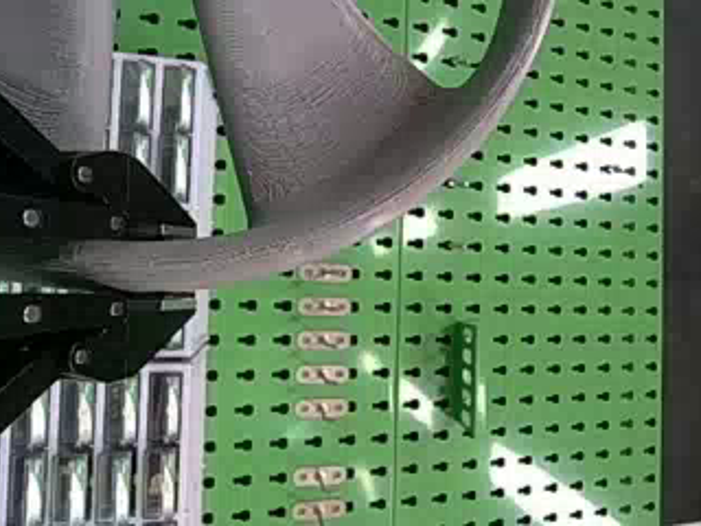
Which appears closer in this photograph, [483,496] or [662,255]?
[483,496]

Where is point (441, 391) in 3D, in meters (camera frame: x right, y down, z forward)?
(0.142, 0.199, 0.723)

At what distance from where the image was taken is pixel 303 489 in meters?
0.684

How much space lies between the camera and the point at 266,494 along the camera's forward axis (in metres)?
0.676

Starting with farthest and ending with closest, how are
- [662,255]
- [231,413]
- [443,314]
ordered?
[662,255] → [443,314] → [231,413]

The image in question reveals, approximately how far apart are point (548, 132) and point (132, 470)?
759 millimetres

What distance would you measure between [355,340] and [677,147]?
2.476ft

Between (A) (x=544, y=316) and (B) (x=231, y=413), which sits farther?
(A) (x=544, y=316)

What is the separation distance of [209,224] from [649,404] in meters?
0.778

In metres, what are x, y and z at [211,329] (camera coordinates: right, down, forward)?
(-0.192, 0.093, 0.674)

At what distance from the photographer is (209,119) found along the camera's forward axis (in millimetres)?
570

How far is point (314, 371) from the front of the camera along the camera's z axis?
2.271 ft

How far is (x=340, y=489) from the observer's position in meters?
0.693

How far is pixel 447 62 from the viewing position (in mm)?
758

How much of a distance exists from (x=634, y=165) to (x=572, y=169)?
0.414 ft

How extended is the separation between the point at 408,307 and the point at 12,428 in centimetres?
49.5

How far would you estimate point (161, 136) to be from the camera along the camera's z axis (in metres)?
0.527

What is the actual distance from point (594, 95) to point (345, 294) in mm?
556

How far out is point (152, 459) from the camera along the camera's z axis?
0.510 meters

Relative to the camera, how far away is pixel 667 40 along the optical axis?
891mm

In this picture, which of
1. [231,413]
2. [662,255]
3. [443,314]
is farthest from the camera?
[662,255]

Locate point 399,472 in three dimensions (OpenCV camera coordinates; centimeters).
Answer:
(7.6, 31.8, 70.8)
